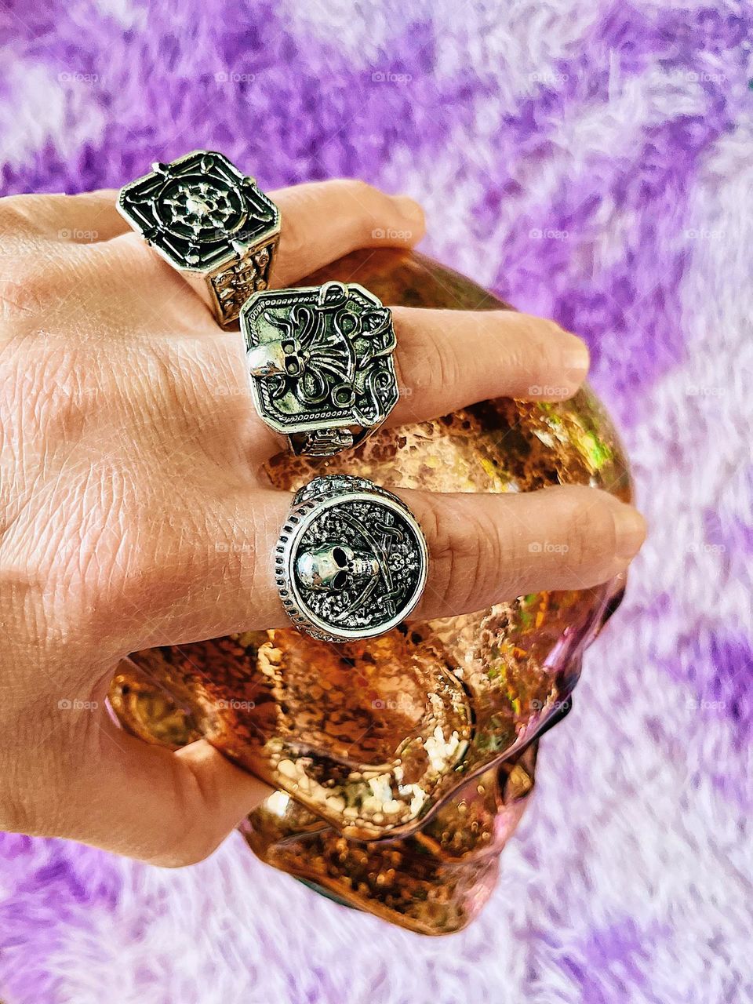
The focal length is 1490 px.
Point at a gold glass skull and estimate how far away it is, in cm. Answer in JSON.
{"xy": [407, 692], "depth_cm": 24.9}
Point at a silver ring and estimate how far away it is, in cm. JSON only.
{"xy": [321, 365], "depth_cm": 22.8}
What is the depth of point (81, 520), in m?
0.22
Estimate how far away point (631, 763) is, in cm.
33.2
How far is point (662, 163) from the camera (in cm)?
33.5
